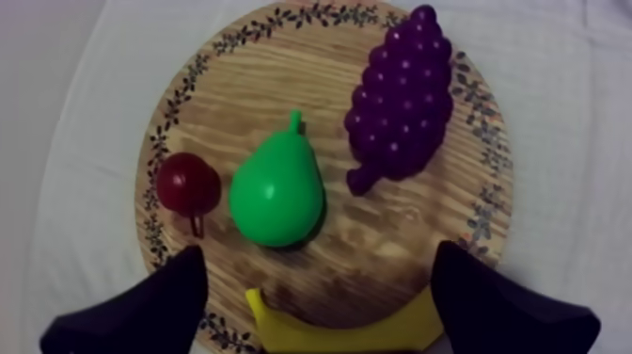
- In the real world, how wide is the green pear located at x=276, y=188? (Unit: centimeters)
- It's about 6.7 centimeters across.
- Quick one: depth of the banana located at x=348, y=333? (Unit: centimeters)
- Estimated at 22.4 centimeters.
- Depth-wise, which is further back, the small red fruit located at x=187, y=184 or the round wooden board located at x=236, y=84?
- The round wooden board, it's more distant.
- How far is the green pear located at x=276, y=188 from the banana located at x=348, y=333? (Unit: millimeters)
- approx 107 millimeters
